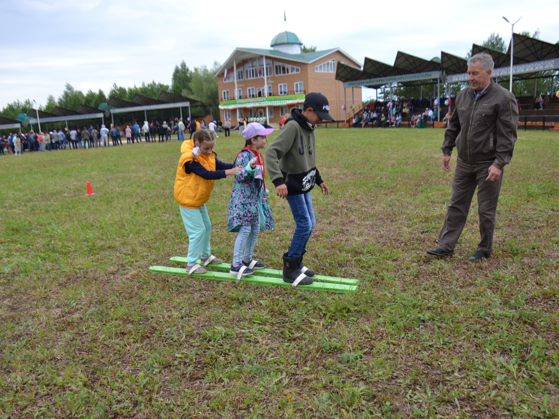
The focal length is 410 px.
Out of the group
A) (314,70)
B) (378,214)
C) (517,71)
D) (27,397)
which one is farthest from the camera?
(314,70)

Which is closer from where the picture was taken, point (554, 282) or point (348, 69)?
point (554, 282)

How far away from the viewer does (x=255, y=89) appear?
172 feet

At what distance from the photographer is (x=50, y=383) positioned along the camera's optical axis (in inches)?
114

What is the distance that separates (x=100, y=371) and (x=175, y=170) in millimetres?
11112

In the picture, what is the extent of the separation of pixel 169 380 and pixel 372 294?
1962 millimetres

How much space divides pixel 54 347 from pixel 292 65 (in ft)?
159

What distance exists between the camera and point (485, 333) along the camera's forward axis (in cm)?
314

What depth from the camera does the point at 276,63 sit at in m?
49.6

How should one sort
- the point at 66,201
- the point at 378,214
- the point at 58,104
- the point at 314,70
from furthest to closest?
the point at 58,104 → the point at 314,70 → the point at 66,201 → the point at 378,214

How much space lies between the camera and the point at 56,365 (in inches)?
122

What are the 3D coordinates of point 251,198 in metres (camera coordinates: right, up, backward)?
(-0.29, 0.12, -4.29)

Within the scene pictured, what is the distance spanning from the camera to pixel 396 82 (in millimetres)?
37285

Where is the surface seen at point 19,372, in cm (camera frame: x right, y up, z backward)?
(-192, -121, -301)

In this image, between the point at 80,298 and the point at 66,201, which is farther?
the point at 66,201

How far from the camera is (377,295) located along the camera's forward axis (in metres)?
3.85

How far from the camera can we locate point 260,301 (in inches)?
153

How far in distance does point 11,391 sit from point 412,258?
3.97 metres

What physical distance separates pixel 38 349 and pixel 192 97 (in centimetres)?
7273

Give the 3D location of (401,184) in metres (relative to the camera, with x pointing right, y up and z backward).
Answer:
(2.65, 0.53, -8.82)

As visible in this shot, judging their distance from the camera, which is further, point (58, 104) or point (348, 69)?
point (58, 104)

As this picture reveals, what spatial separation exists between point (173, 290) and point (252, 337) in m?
1.34

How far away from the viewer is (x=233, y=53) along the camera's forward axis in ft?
161
